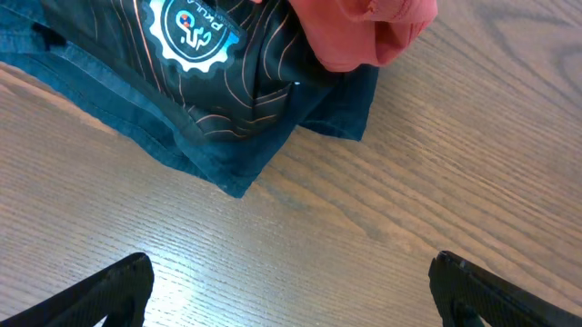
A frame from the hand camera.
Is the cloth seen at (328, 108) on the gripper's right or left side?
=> right
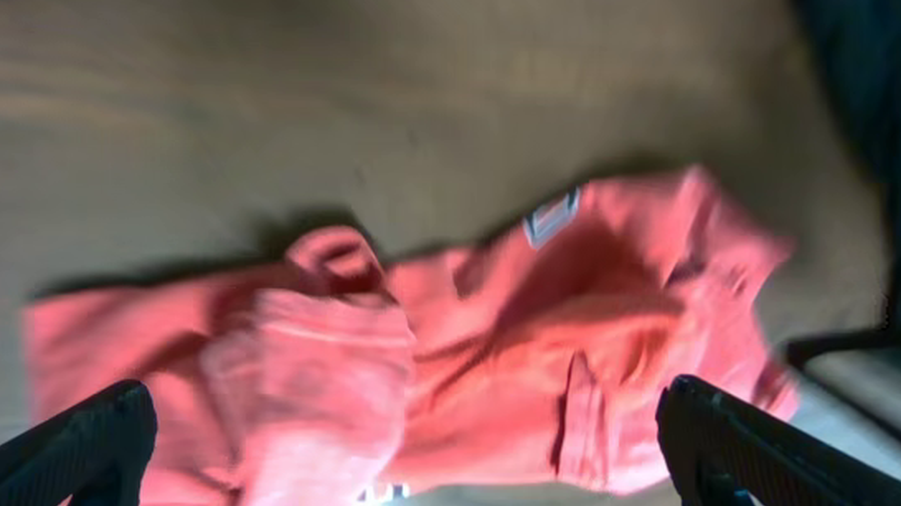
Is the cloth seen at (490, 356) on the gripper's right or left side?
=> right
